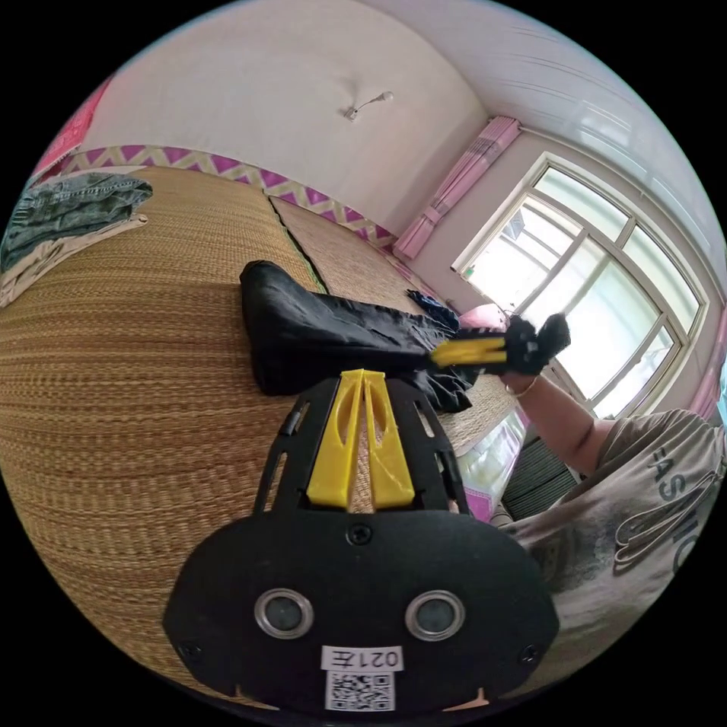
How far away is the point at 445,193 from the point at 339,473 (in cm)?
246.2

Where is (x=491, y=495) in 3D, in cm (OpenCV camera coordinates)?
(24.9, 25.8, 32.2)

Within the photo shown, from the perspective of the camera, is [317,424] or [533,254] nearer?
[317,424]

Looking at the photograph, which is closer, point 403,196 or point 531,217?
point 531,217

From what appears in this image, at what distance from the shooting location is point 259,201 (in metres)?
0.913

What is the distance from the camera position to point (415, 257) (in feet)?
6.796

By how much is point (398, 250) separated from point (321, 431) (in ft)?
7.748

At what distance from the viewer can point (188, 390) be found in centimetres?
16.1

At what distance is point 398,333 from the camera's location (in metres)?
0.536

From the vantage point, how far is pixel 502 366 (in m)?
0.241

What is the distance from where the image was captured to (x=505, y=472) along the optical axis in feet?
1.347

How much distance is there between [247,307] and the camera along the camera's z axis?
0.244 meters

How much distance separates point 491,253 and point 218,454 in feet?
7.582

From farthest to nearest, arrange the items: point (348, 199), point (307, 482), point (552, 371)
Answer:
point (348, 199) → point (552, 371) → point (307, 482)

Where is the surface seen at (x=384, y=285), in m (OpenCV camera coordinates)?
(0.092, -0.340, 0.896)

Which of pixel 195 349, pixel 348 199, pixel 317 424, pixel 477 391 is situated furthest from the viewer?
pixel 348 199

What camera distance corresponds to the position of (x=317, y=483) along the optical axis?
0.063 m

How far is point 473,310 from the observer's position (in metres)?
1.223

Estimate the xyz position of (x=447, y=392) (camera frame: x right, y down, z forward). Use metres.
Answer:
(0.178, 0.061, 0.426)

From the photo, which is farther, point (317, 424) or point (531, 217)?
point (531, 217)

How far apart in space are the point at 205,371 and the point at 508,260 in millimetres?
2247

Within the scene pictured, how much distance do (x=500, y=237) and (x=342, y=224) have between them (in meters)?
1.550

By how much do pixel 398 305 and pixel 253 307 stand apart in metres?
0.628
